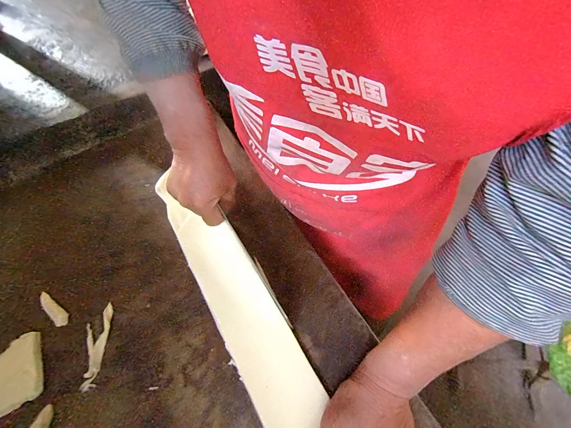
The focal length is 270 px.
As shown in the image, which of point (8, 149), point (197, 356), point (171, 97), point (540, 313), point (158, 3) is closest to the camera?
point (540, 313)

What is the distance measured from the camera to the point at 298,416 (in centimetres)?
29.0

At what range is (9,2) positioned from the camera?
0.74 meters

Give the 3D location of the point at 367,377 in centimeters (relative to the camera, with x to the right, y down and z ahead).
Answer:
(8.3, 16.4, 26.9)

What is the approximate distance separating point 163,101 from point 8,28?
74.3 cm

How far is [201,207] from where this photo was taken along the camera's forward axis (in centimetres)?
33.2

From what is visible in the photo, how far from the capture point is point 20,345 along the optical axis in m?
0.34

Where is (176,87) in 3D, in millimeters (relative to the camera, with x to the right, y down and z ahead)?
(-119, -138, 295)

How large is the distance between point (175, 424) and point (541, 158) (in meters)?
0.42

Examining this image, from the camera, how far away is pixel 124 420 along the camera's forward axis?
30.4 centimetres

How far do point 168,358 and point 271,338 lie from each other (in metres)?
0.13

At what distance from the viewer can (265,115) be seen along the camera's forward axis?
22.6 centimetres

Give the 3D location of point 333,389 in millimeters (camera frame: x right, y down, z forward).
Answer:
(53, 195, 300)

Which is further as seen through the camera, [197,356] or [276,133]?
[197,356]

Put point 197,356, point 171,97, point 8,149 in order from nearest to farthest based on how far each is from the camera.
1. point 171,97
2. point 197,356
3. point 8,149

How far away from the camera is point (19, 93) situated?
1.759 feet

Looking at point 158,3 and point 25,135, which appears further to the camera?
point 25,135

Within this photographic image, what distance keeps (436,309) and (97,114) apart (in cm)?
62.1

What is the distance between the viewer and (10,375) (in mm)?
320

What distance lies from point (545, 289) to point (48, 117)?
0.73 metres

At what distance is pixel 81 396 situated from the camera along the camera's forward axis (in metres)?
0.32

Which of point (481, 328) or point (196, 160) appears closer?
point (481, 328)

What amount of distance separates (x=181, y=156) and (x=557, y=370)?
2.639ft
